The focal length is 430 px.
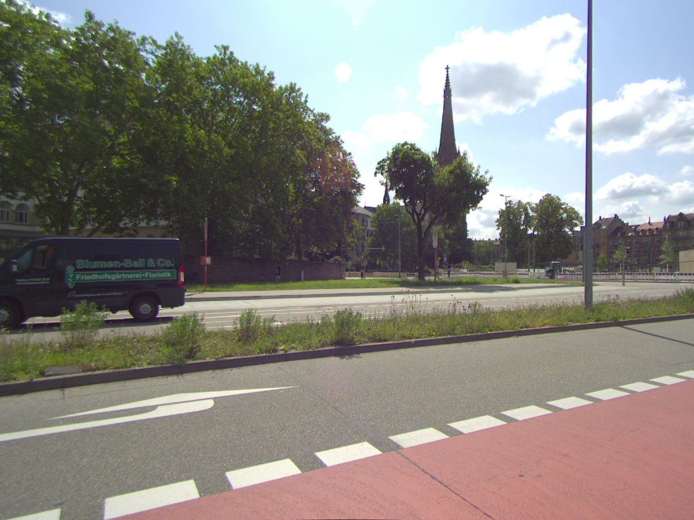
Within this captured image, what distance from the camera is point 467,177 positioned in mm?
33328

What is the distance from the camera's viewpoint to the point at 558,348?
7339 millimetres

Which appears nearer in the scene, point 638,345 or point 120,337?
point 120,337

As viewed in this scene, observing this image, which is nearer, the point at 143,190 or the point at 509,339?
the point at 509,339

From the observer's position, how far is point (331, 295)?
20.6 m

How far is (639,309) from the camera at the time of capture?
11.7 meters

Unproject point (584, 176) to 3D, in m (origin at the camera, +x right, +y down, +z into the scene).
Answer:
(6.76, -2.28, 12.08)

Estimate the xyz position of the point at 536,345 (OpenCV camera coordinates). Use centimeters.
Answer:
(340, 146, 760)

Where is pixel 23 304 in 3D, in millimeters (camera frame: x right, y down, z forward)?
(-7583, 1014, 10087)

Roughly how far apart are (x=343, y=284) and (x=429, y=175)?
43.9 feet

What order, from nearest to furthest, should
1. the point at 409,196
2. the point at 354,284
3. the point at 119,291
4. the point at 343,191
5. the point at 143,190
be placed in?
the point at 119,291, the point at 354,284, the point at 143,190, the point at 409,196, the point at 343,191

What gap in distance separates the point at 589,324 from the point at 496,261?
2790 inches

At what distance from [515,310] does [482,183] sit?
23.9 m

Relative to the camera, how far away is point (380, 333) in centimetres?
759

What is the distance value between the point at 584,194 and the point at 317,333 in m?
9.03

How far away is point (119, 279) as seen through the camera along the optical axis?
1112cm

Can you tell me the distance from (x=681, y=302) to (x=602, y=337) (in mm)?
7847

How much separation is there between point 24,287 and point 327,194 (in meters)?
34.7

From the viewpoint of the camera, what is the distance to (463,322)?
28.3ft

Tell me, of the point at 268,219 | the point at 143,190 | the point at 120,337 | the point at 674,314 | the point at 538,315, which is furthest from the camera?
the point at 268,219

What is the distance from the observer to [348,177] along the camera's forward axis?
4614 cm

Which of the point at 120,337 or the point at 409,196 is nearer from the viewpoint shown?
the point at 120,337

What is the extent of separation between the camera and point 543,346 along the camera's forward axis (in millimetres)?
7417
